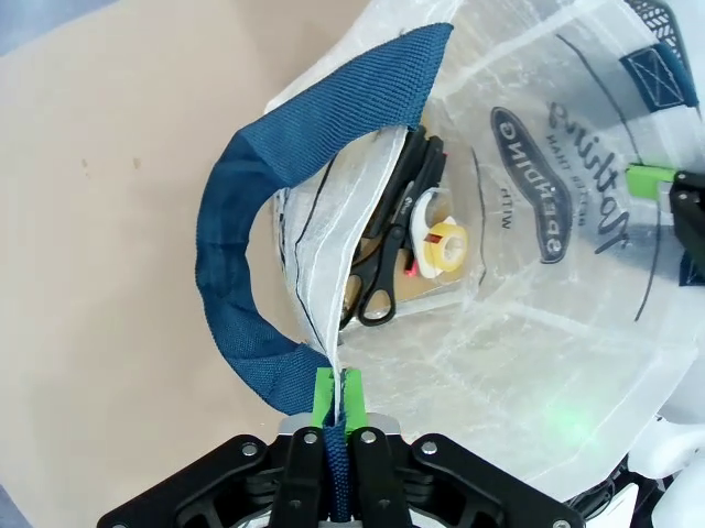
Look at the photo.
Along the camera's viewing axis, the spot at (x=49, y=253) is 316 millimeters out.
The depth of the spot at (x=461, y=482) is 86 millimeters.
The distance between the lens and the spot at (x=149, y=261) is 350 millimeters.
A straight line from the spot at (x=149, y=261) to the spot at (x=512, y=510) would be 373 millimeters long.
The distance between the lens and the spot at (x=512, y=510) is 74 millimeters.
The spot at (x=49, y=253) and the spot at (x=120, y=146) are 132 millimeters apart.
